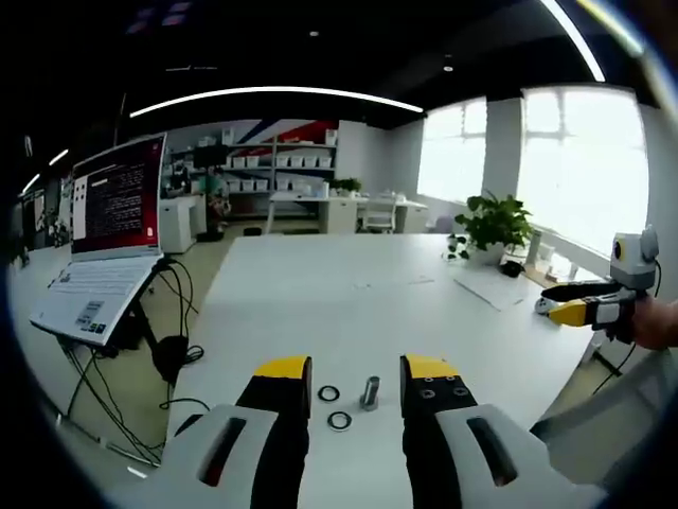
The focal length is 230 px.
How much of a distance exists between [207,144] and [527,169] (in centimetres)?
650.2

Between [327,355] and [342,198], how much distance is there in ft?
9.972

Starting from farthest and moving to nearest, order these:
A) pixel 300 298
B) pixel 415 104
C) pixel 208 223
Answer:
pixel 415 104 > pixel 208 223 > pixel 300 298

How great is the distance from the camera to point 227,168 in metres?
4.602

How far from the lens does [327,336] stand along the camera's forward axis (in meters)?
0.460

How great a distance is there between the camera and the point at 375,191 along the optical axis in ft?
19.312

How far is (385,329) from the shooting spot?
496 millimetres

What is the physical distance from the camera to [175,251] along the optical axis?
2653mm

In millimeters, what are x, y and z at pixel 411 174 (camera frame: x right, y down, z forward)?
(1332, -1849, 4675)

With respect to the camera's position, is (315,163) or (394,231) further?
(315,163)

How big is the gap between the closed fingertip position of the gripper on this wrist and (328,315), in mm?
422

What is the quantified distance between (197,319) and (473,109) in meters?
4.173

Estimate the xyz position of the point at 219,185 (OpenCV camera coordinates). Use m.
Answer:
(-2.355, -1.275, 3.333)

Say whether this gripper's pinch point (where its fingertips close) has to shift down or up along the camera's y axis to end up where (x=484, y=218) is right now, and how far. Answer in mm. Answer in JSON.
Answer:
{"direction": "up", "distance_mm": 231}

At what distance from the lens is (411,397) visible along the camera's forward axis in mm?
76

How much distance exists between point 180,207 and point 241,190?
2.416m

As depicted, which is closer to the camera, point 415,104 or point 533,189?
point 533,189

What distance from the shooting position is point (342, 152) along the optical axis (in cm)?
533.0

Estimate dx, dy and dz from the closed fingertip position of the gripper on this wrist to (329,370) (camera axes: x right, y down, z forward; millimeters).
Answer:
(-38, 156, 245)

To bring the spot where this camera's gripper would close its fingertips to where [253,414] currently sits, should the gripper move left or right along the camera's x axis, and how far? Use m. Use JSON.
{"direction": "left", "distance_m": 0.030}

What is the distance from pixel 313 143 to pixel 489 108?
4180 millimetres

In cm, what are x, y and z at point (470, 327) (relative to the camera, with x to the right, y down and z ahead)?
(30.9, 18.3, 50.4)

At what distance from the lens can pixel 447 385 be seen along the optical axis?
7.5cm

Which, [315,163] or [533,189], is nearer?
[533,189]

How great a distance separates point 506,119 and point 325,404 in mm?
3473

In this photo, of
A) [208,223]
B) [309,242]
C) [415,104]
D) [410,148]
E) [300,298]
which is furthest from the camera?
[410,148]

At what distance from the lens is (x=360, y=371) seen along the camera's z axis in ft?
1.220
